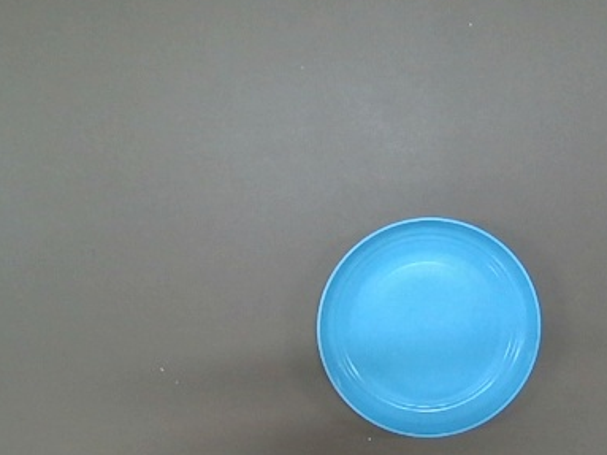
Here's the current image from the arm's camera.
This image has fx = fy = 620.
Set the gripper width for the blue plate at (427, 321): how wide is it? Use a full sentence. Side to side, the width of the blue plate at (427, 321) is about 196 mm.
